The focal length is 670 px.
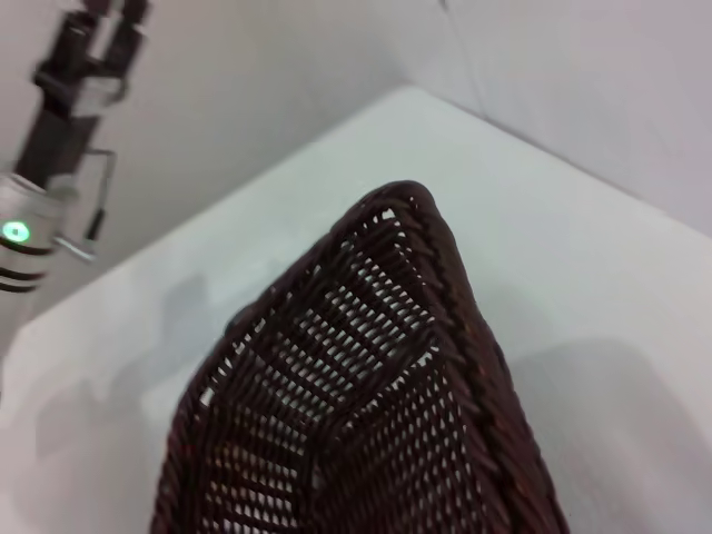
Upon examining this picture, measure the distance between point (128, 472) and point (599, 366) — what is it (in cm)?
36.8

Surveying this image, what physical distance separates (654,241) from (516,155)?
184mm

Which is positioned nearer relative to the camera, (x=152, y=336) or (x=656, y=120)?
(x=656, y=120)

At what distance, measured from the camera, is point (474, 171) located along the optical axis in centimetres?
63.8

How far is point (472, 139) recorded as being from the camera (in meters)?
0.683

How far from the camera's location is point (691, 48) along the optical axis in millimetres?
376

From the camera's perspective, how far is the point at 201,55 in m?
0.889

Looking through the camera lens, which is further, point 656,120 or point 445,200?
point 445,200

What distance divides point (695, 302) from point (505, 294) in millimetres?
127

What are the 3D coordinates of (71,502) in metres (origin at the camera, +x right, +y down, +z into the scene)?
(-0.236, 0.189, 0.550)

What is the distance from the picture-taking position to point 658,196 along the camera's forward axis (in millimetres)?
495

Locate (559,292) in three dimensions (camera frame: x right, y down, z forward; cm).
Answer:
(13.9, 1.7, 48.1)

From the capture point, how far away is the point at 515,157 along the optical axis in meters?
0.626

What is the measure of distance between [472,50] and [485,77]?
0.028 m

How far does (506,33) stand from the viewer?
0.560 metres

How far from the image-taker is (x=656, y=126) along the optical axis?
0.450 m

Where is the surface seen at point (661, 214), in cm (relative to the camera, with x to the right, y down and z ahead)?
(21.8, -4.0, 49.7)

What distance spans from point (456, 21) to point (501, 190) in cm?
16.8

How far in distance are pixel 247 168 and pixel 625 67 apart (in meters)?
0.653

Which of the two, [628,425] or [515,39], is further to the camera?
[515,39]

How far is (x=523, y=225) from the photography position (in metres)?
0.550
